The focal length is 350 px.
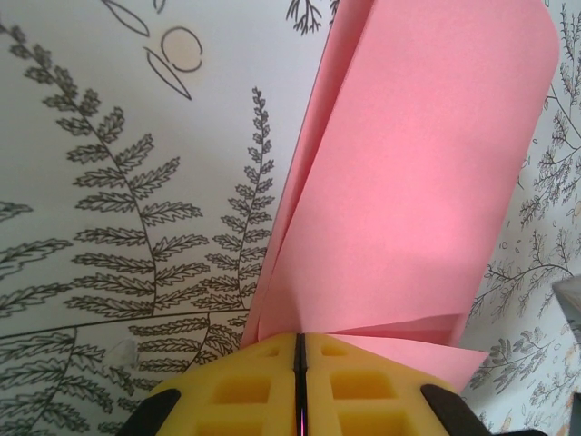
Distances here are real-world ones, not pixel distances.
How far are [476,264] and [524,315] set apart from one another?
0.257 feet

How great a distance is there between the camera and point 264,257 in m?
0.08

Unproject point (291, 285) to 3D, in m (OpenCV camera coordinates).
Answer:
(0.000, 0.017, 0.088)

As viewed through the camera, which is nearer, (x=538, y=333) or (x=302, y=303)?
(x=302, y=303)

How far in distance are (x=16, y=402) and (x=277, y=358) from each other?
4.6cm

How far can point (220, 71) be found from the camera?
2.62 inches

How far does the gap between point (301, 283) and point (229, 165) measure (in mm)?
36

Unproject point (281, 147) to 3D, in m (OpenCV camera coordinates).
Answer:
(-0.003, -0.016, 0.078)

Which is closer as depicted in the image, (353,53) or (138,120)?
(138,120)

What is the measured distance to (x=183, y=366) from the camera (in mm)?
77

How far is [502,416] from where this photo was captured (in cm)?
20.3

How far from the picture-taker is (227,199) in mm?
74

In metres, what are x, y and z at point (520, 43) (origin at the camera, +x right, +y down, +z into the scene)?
(0.076, -0.059, 0.118)

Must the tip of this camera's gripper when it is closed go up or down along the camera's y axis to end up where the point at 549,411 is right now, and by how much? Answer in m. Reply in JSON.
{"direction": "down", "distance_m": 0.108}

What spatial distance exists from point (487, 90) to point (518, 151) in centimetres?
3.7

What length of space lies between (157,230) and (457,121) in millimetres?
92

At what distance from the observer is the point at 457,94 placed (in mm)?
104

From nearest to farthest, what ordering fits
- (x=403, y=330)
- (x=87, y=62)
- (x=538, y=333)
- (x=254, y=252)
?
1. (x=87, y=62)
2. (x=254, y=252)
3. (x=403, y=330)
4. (x=538, y=333)

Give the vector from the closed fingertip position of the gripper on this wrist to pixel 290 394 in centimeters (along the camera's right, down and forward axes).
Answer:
(-0.2, -0.4, -3.2)

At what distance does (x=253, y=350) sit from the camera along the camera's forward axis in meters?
0.08

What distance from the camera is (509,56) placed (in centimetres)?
11.6

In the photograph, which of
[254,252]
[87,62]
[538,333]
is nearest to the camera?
[87,62]

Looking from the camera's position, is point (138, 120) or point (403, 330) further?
point (403, 330)

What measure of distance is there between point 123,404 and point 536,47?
0.542 ft

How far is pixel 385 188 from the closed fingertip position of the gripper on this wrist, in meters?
0.05

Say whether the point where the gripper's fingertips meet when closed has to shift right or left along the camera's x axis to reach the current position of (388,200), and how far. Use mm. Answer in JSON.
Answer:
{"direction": "right", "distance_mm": 25}

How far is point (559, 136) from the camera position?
15.8cm
